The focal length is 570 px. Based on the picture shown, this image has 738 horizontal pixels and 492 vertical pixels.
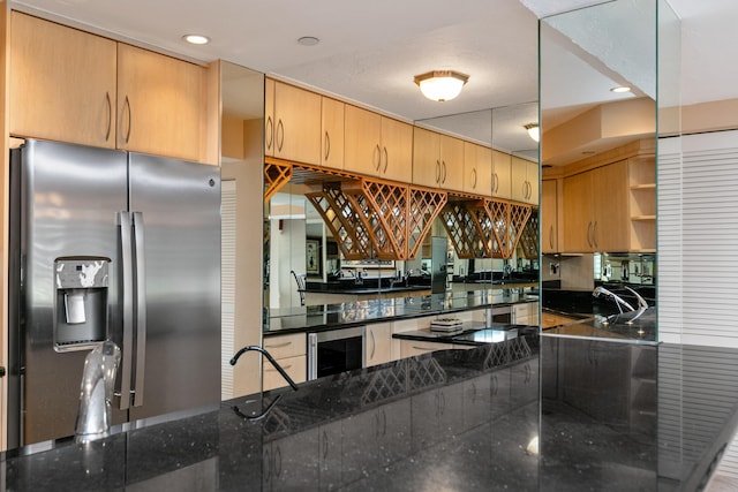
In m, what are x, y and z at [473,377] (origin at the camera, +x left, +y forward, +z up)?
(-0.30, 1.64, -0.38)

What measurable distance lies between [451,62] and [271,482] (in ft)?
9.28

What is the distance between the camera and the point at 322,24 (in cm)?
252

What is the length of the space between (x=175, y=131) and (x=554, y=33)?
1.86 metres

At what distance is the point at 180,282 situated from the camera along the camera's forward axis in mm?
2771

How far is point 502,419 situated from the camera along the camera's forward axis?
1.19 metres

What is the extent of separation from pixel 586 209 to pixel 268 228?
1.88 metres

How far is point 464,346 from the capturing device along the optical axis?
3873mm

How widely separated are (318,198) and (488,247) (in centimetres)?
154

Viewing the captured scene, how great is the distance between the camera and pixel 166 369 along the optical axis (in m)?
2.71

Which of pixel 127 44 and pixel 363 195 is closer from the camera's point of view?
pixel 127 44

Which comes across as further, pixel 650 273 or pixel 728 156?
pixel 728 156

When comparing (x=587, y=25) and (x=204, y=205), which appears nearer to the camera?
(x=587, y=25)

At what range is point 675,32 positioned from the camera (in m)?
2.37

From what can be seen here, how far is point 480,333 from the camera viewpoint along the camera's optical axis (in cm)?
434

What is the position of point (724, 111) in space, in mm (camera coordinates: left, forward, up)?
(-2526, 4023, 958)

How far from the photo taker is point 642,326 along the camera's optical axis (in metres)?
2.22

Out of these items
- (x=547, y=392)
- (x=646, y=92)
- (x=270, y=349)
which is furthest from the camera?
(x=270, y=349)

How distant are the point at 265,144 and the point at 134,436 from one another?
2.51 metres

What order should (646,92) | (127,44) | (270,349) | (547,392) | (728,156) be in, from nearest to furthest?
1. (547,392)
2. (646,92)
3. (127,44)
4. (270,349)
5. (728,156)

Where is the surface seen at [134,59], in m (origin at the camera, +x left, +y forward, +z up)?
(1.12, 2.71, 0.89)

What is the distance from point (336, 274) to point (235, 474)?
125 inches

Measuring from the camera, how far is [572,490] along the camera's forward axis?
823 millimetres
